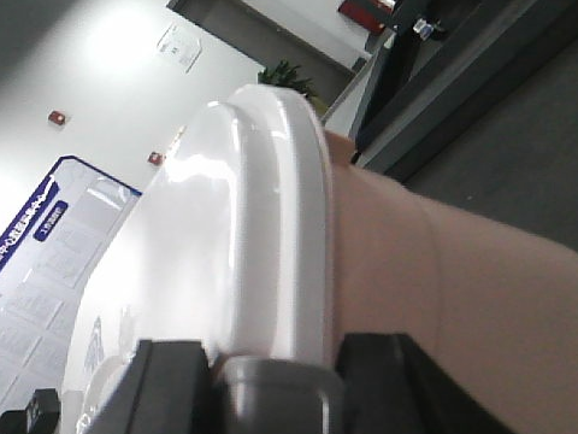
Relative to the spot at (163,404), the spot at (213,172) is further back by 6.1 cm.
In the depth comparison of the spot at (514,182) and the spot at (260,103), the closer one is the spot at (260,103).
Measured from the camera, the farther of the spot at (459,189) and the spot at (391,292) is the spot at (459,189).
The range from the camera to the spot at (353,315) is 12.6 cm.
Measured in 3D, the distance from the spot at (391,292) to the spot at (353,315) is 1.5 cm.
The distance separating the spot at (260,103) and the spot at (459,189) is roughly 75.4 cm.
